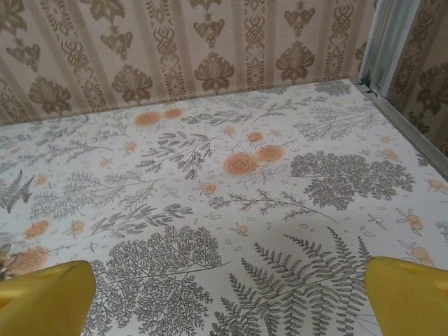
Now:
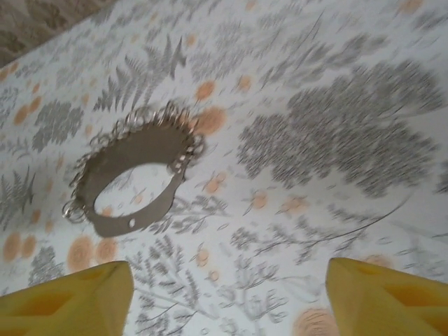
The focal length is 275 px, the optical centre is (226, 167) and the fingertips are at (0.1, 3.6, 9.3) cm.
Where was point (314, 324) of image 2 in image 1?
out of view
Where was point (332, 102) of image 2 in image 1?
[146, 253]
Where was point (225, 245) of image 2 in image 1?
out of view
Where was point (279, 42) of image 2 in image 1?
[117, 198]
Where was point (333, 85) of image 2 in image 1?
[150, 239]
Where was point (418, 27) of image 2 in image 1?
[212, 205]
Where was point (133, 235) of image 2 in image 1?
out of view
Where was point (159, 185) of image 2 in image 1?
out of view
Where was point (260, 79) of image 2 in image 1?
[93, 226]
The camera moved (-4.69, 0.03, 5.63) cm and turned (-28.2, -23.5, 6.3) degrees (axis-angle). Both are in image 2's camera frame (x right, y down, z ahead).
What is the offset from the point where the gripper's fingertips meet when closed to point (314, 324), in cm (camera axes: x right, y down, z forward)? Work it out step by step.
In image 1: out of view, so can't triangulate
Depth: about 17.9 cm
Right of the camera: about 5.9 cm
Down from the camera: about 10.4 cm
From the fingertips = (right, down, depth) - fingertips = (5.9, 10.4, 17.9) - (0.1, 3.6, 9.3) = (5.8, 6.8, 8.6) cm
Between the fingers? no
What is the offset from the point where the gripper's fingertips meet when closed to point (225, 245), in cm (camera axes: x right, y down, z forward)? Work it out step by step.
In image 1: out of view, so can't triangulate
Depth: about 22.6 cm
Right of the camera = (x - centre x) * depth / focal length = (225 - 226) * 22.6 / 275 = -0.1 cm
Down from the camera = (y - centre y) * depth / focal length = (245 - 167) * 22.6 / 275 = 6.4 cm
From the fingertips = (right, down, depth) - fingertips = (-0.1, 6.4, 22.6) - (0.1, 3.6, 9.3) = (-0.2, 2.8, 13.3) cm
Between the fingers? no
